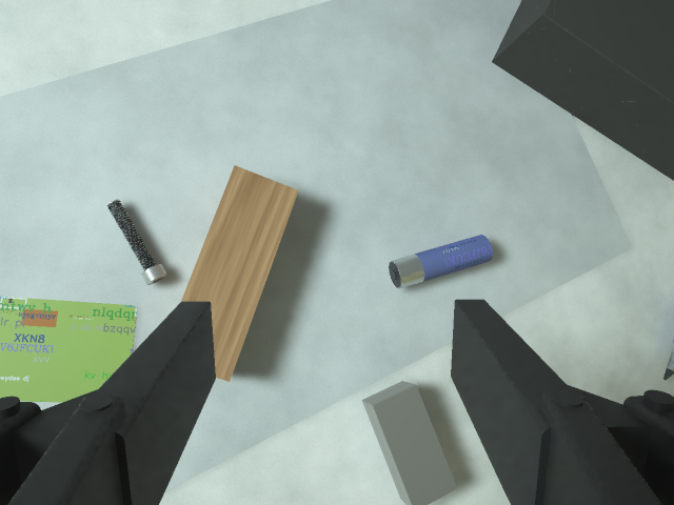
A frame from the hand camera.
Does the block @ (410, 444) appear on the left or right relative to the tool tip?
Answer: right
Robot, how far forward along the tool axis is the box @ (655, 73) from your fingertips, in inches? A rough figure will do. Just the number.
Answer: 8
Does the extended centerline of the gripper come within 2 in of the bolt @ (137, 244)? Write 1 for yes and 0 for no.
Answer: 0
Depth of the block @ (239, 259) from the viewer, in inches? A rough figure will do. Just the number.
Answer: 11
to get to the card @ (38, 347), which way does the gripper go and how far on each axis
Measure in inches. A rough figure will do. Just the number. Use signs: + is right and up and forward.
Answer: [-6, -2, +5]
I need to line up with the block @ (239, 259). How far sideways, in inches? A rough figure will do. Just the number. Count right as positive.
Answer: -2
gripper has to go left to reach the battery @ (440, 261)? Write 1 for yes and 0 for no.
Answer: 0
